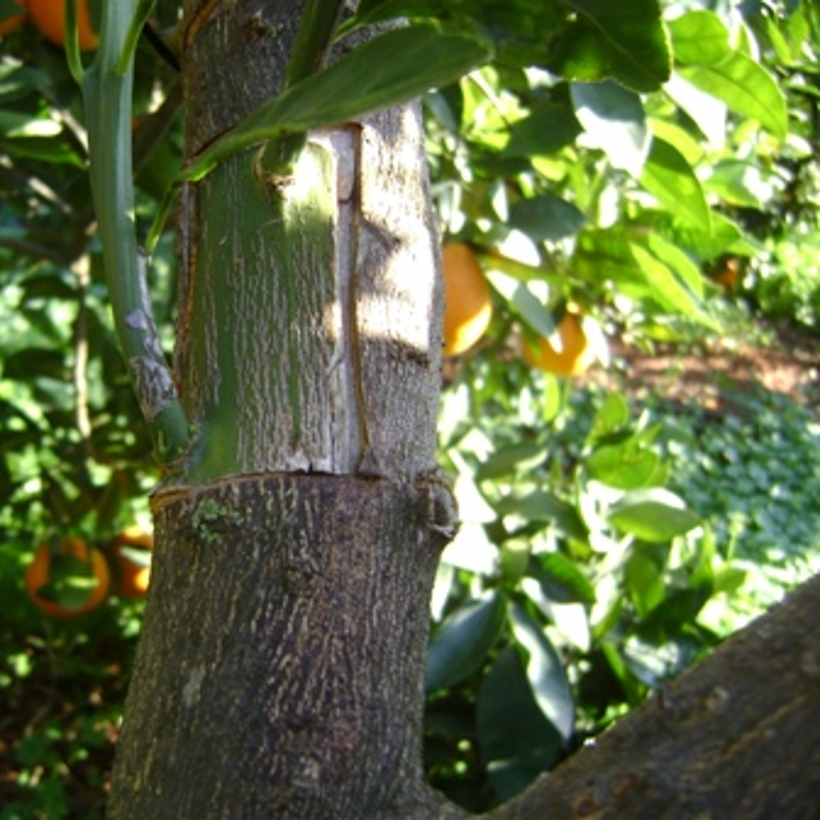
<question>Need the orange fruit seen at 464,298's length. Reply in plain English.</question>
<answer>Measured along its longest side, the orange fruit seen at 464,298 is about 0.07 metres.</answer>
